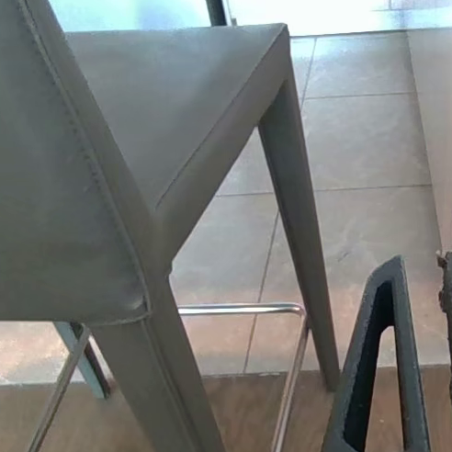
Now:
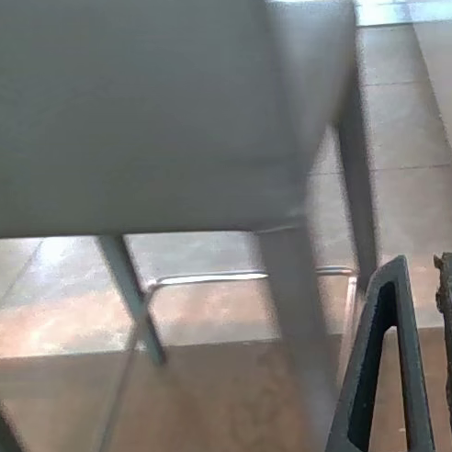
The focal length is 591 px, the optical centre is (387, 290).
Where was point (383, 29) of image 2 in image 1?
[378, 36]
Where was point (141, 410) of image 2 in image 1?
[77, 449]
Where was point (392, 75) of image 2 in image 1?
[381, 86]
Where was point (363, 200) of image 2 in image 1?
[308, 237]
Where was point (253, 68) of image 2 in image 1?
[42, 143]
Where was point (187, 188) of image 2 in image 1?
out of view
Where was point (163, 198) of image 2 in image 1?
out of view
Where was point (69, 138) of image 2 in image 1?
out of view
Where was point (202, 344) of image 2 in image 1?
hidden
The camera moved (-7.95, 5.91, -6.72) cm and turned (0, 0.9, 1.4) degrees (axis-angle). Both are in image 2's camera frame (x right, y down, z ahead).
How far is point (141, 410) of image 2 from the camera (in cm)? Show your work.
In image 1: (77, 449)
Lens distortion: small
Without the rotation = (77, 449) rotated by (0, -0.9, -1.4) degrees = (69, 458)
Disparity in x = 69 - 141 = -72 px
Pixels from centre = 69 - 387 = -318 px
Depth = (focal length · move right - pixels from centre · move ahead) / disparity = (591 · (-7.95) - (-318) · (-6.72)) / (-72) = (-4698.45 - 2136.96) / (-72) = -6835.41 / (-72) = 94.9 cm
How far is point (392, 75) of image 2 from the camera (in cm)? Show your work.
In image 1: (381, 86)
Lens distortion: small
Without the rotation = (381, 86) rotated by (0, -0.9, -1.4) degrees = (367, 86)
Disparity in x = 367 - 392 = -25 px
Pixels from centre = 367 - 387 = -20 px
Depth = (focal length · move right - pixels from centre · move ahead) / disparity = (591 · (-7.95) - (-20) · (-6.72)) / (-25) = (-4698.45 - 134.4) / (-25) = -4832.85 / (-25) = 193.3 cm
